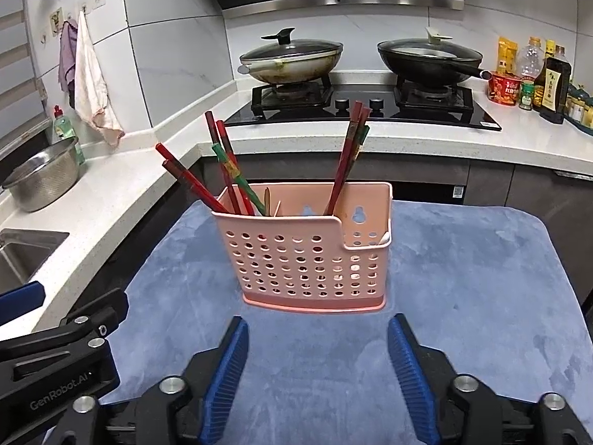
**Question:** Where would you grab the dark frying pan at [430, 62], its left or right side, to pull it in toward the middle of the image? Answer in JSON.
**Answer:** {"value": "left"}

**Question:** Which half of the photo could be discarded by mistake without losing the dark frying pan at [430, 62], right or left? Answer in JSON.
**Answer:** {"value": "left"}

